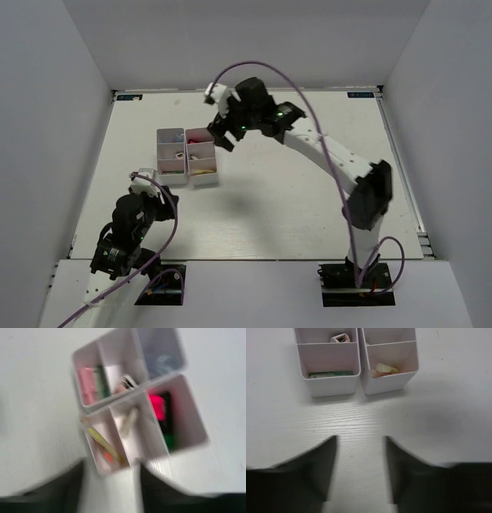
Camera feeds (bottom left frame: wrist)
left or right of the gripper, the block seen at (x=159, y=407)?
It's right for the block seen at (x=159, y=407).
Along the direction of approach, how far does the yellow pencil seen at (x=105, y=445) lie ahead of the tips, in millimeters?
Around 99 mm forward.
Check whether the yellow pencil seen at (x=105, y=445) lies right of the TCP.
No.
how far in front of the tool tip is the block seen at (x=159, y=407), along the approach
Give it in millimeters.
About 129 mm, forward only.
